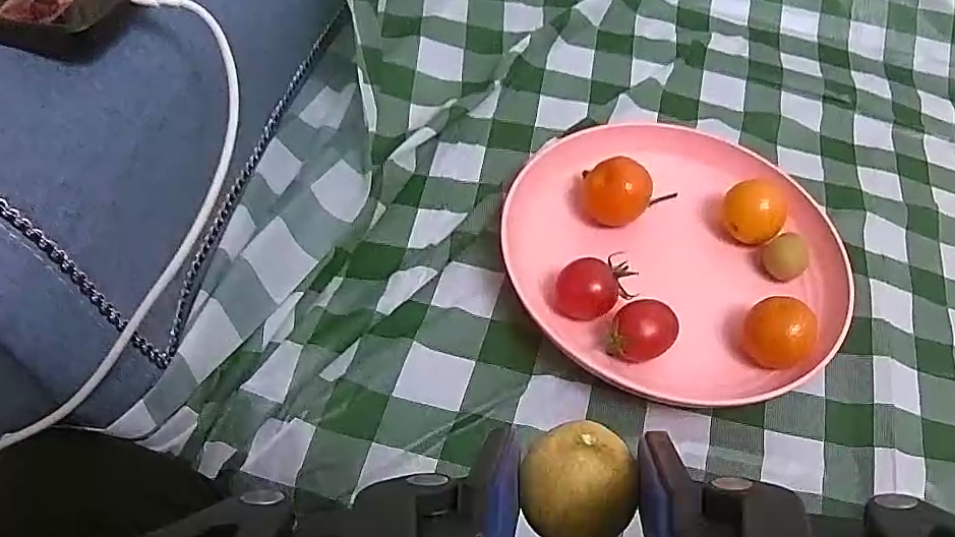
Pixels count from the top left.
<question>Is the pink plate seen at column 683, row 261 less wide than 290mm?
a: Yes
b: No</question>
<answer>a</answer>
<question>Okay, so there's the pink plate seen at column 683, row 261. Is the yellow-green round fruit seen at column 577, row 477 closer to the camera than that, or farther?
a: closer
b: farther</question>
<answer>a</answer>
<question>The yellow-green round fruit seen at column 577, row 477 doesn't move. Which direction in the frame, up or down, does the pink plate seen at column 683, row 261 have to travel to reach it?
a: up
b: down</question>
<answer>b</answer>
